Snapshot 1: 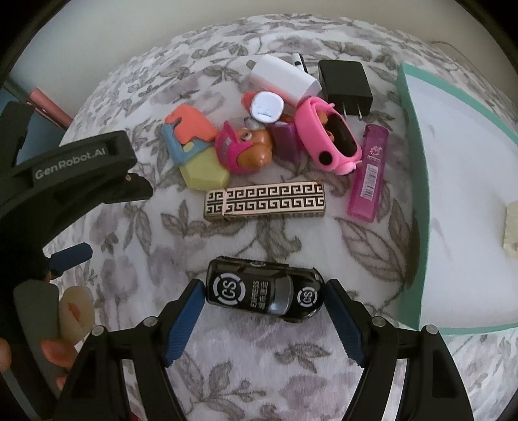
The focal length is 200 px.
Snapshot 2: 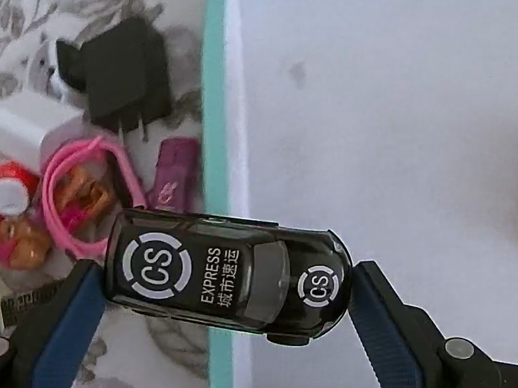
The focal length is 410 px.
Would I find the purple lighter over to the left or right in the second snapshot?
left
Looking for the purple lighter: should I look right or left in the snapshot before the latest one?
right
